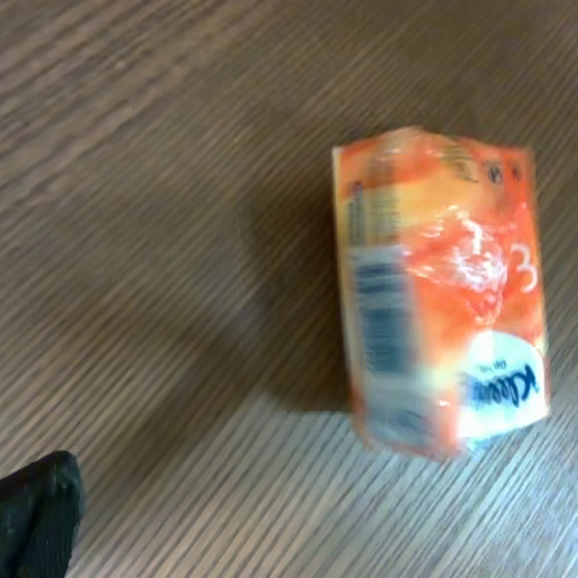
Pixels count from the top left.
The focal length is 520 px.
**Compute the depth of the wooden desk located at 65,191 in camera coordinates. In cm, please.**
Around 11 cm.

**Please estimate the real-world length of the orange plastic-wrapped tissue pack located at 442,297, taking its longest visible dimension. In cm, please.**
8 cm, roughly.

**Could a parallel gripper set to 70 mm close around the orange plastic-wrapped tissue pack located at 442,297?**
yes

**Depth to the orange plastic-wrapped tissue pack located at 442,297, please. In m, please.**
The depth is 0.12 m.

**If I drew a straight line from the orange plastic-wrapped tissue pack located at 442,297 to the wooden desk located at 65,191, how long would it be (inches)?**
Somewhere around 3 in.

